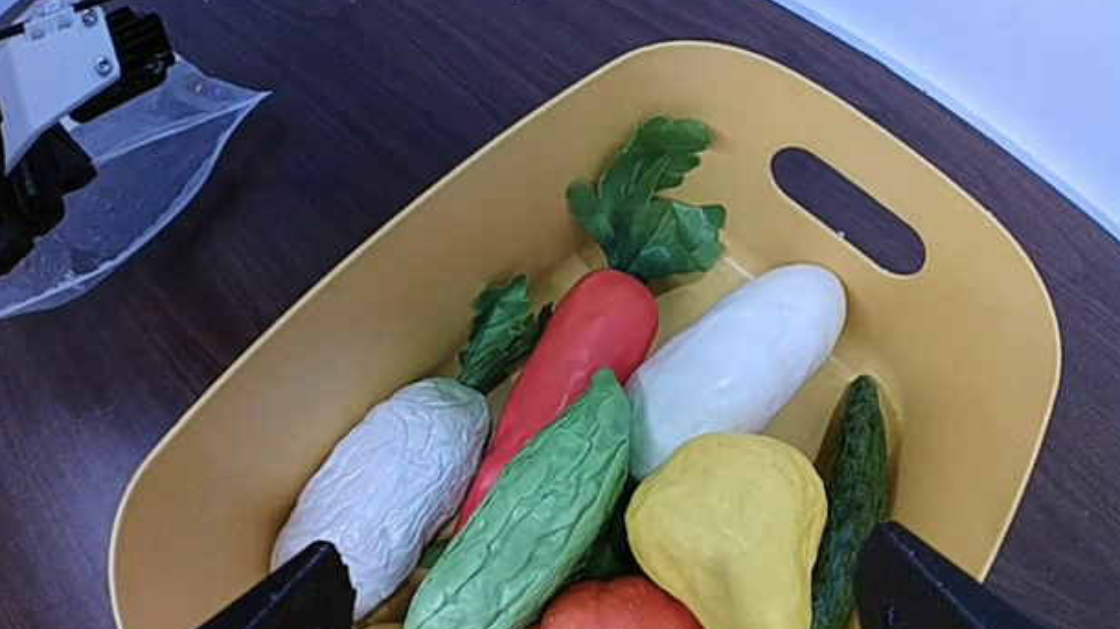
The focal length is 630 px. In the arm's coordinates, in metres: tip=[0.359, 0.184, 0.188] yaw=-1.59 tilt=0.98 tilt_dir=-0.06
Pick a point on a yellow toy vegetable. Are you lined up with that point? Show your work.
Yellow toy vegetable: pixel (725, 526)
Where the gripper would land if it went straight down: (582, 584)
Gap right in the picture: about 0.044 m
Gap up in the picture: about 0.016 m
Picture right, in the arm's axes = (cos(yaw), sin(yaw)) = (cos(-1.59), sin(-1.59)) = (-0.019, -1.000)
Picture up, in the arm's axes = (-sin(yaw), cos(yaw)) = (1.000, -0.019)
Move = gap right * picture right + gap up * picture up = 0.044 * (-0.019, -1.000) + 0.016 * (1.000, -0.019) = (0.015, -0.044) m
Goal = tip + move = (0.359, 0.184) + (0.015, -0.044) = (0.374, 0.140) m
Distance to move = sqrt(0.015^2 + (-0.044)^2) = 0.046 m
Lined up (within 0.02 m)? 0.046 >= 0.02, so no
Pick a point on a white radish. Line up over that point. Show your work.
White radish: pixel (725, 372)
Where the gripper would land if it went straight down: (582, 584)
Gap right in the picture: about 0.055 m
Gap up in the picture: about 0.078 m
Picture right, in the arm's axes = (cos(yaw), sin(yaw)) = (cos(-1.59), sin(-1.59)) = (-0.019, -1.000)
Picture up, in the arm's axes = (-sin(yaw), cos(yaw)) = (1.000, -0.019)
Move = gap right * picture right + gap up * picture up = 0.055 * (-0.019, -1.000) + 0.078 * (1.000, -0.019) = (0.077, -0.056) m
Goal = tip + move = (0.359, 0.184) + (0.077, -0.056) = (0.436, 0.128) m
Distance to move = sqrt(0.077^2 + (-0.056)^2) = 0.095 m
Lined up before moving (within 0.02 m)? 0.095 >= 0.02, so no
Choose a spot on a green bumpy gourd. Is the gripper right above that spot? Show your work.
Green bumpy gourd: pixel (541, 517)
Where the gripper would land if it went straight down: (582, 584)
Gap right in the picture: about -0.014 m
Gap up in the picture: about 0.022 m
Picture right, in the arm's axes = (cos(yaw), sin(yaw)) = (cos(-1.59), sin(-1.59)) = (-0.019, -1.000)
Picture up, in the arm's axes = (-sin(yaw), cos(yaw)) = (1.000, -0.019)
Move = gap right * picture right + gap up * picture up = -0.014 * (-0.019, -1.000) + 0.022 * (1.000, -0.019) = (0.022, 0.014) m
Goal = tip + move = (0.359, 0.184) + (0.022, 0.014) = (0.381, 0.198) m
Distance to move = sqrt(0.022^2 + 0.014^2) = 0.026 m
Lined up (within 0.02 m)? 0.026 >= 0.02, so no
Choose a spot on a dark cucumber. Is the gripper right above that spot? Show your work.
Dark cucumber: pixel (856, 490)
Where the gripper would land if it went straight down: (582, 584)
Gap right in the picture: about 0.109 m
Gap up in the picture: about 0.030 m
Picture right, in the arm's axes = (cos(yaw), sin(yaw)) = (cos(-1.59), sin(-1.59)) = (-0.019, -1.000)
Picture up, in the arm's axes = (-sin(yaw), cos(yaw)) = (1.000, -0.019)
Move = gap right * picture right + gap up * picture up = 0.109 * (-0.019, -1.000) + 0.030 * (1.000, -0.019) = (0.028, -0.110) m
Goal = tip + move = (0.359, 0.184) + (0.028, -0.110) = (0.387, 0.074) m
Distance to move = sqrt(0.028^2 + (-0.110)^2) = 0.114 m
Lined up (within 0.02 m)? 0.114 >= 0.02, so no
